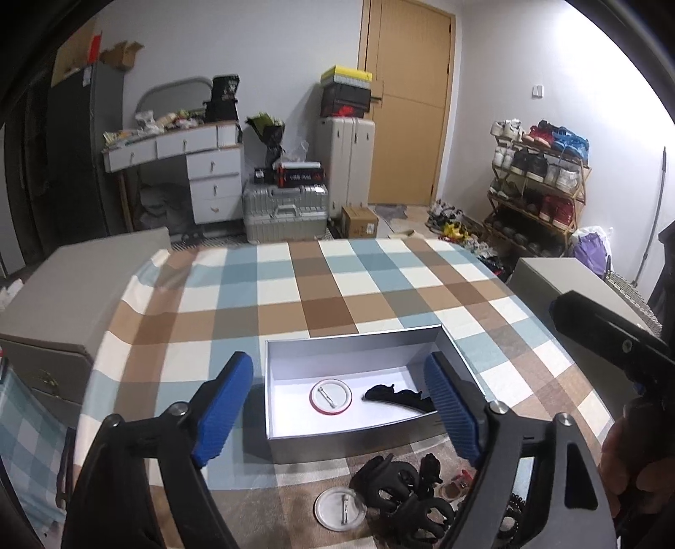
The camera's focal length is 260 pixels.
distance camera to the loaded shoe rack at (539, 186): 114.5 centimeters.
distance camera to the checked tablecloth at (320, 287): 41.3 centimeters.
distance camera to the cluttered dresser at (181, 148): 115.4 centimeters.
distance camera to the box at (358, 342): 25.0 centimeters.
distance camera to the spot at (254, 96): 145.3 centimeters.
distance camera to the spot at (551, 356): 30.2 centimeters.
